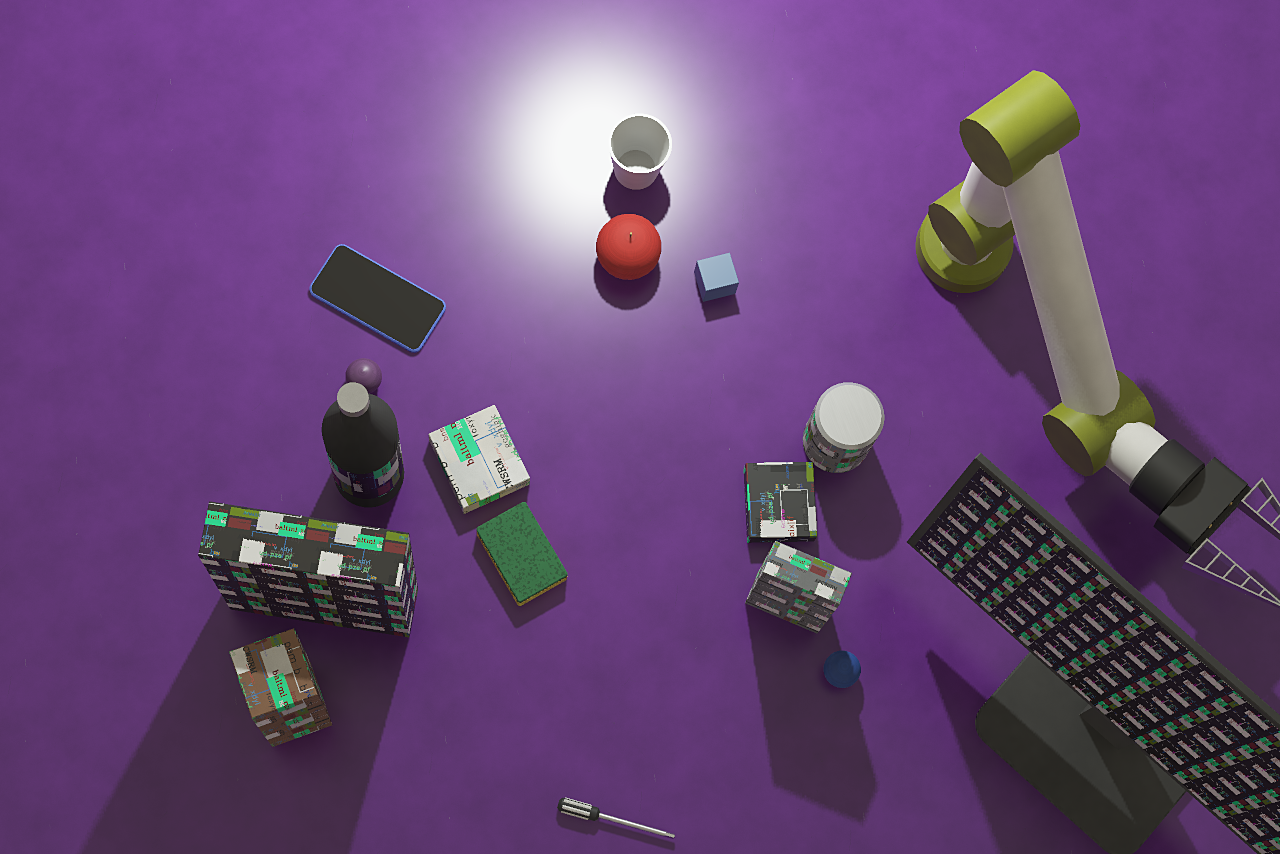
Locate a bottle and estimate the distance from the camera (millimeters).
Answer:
(363, 447), 2271 millimeters

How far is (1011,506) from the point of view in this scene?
6.824ft

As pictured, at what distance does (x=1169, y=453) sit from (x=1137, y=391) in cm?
7.5

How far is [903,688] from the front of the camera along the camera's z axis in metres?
2.456

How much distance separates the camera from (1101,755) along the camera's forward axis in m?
2.440

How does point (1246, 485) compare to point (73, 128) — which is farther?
point (73, 128)

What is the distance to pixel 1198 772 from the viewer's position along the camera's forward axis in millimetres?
2269

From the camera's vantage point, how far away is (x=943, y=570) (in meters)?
2.375

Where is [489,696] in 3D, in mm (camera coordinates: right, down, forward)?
(-160, 286, 2426)

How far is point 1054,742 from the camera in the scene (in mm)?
2441

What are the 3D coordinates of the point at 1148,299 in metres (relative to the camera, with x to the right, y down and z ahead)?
(0.576, -0.144, 2.591)

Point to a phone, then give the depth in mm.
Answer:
(377, 298), 2526 mm

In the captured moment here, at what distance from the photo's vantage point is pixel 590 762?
241.5cm

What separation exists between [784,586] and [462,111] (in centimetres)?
68.3

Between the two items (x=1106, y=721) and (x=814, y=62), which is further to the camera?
(x=814, y=62)

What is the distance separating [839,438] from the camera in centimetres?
241.0

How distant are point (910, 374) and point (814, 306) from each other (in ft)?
0.431

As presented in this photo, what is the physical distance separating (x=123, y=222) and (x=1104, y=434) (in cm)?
109.6

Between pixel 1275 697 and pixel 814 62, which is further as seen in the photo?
pixel 814 62
